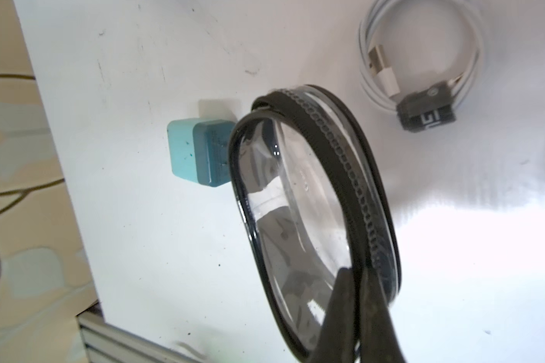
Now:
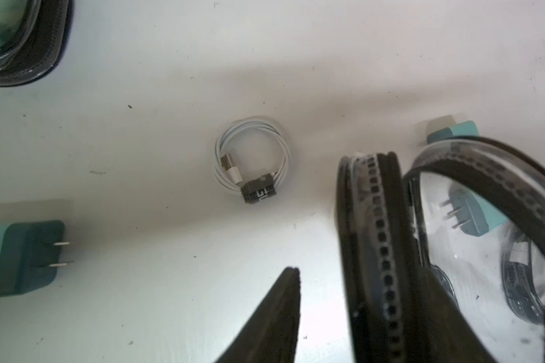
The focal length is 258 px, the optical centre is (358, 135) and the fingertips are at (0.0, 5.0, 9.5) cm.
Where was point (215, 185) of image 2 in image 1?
[363, 97]
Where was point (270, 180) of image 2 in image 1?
[446, 96]
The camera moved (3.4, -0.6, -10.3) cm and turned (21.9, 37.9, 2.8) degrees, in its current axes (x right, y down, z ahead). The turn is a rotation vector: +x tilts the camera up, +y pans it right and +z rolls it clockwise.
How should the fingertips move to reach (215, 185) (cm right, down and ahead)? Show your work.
In image 1: (363, 97)
Lens distortion: small
Corrected for the turn = (363, 97) rotated by (-21.9, -37.9, -2.8) degrees = (161, 209)
Shift in x = 161 − 215 = -54 px
Pixels from centre = 161 − 358 = -197 px
Depth = (focal length × move right − pixels from centre × move ahead) / shift = (258 × 3.4 − (-197) × (-10.3)) / (-54) = (877.2 − 2029.1) / (-54) = -1151.9 / (-54) = 21.3 cm
Right of the camera ≈ -11.8 cm
Down from the camera ≈ 3.9 cm
Offset = (right, down, depth) − fingertips = (-11.8, 3.9, 21.3) − (0.0, 5.0, 9.5) = (-11.8, -1.1, 11.8) cm
Between the fingers? no
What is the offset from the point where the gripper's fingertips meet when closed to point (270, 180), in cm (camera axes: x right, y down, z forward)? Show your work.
In image 1: (446, 96)
Lens distortion: small, but non-square pixels can throw off triangulation
Estimated depth ≈ 21.4 cm
Right of the camera ≈ -7.2 cm
Down from the camera ≈ 3.5 cm
Offset = (right, down, depth) − fingertips = (-7.2, 3.5, 21.4) − (0.0, 5.0, 9.5) = (-7.2, -1.5, 11.9) cm
Between the fingers? no
